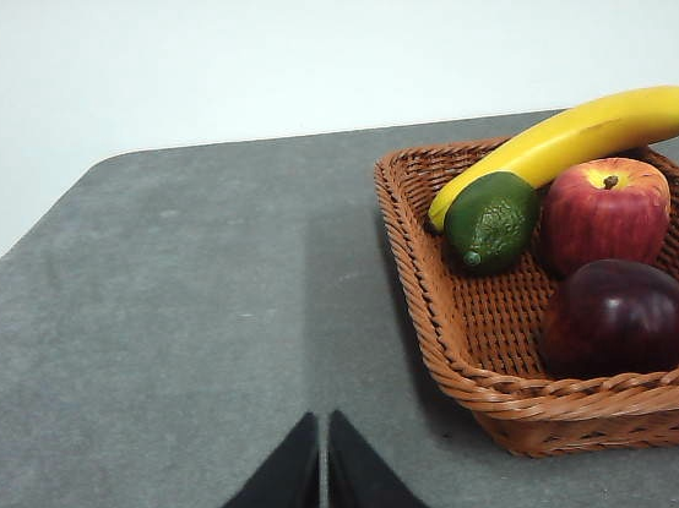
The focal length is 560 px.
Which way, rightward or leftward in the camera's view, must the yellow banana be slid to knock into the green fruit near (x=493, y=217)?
leftward
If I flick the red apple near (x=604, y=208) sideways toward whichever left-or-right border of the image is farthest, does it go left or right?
left
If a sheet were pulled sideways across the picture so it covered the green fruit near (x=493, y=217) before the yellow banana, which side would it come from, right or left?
left
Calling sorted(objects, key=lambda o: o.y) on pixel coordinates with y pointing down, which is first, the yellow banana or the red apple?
the yellow banana
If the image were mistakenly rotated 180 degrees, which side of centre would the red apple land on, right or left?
left
